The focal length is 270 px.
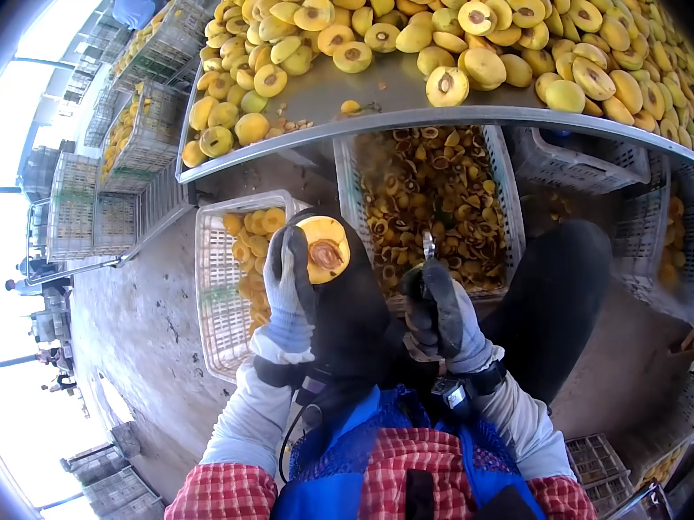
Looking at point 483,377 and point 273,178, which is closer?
point 483,377

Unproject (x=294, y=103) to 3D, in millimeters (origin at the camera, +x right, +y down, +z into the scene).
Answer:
(-103, -307, 448)

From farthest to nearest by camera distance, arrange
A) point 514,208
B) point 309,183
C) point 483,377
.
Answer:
1. point 309,183
2. point 514,208
3. point 483,377

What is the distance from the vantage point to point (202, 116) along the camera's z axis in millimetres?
444

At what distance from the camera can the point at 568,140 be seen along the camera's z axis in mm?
422

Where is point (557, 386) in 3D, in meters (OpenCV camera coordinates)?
(0.300, 0.178, 0.257)

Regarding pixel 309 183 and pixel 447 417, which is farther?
pixel 309 183

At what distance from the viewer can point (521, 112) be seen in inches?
10.07

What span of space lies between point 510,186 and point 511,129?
0.29 meters

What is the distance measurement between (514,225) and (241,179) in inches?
37.83

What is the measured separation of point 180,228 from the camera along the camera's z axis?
1.19 meters

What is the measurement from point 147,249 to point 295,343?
163.0cm

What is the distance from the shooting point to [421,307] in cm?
27.4

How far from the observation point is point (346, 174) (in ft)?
1.80

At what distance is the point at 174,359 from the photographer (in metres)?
1.25

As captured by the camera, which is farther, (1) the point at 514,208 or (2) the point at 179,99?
(2) the point at 179,99

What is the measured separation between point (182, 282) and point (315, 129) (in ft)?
3.84

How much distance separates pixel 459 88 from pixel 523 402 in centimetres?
42.9

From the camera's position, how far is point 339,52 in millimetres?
367

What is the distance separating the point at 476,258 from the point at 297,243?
1.460 feet

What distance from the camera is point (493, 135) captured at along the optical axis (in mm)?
439

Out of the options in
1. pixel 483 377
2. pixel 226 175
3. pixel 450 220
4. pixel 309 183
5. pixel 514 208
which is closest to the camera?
pixel 483 377

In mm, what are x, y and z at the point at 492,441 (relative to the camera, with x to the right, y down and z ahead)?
(153, 191, 201)
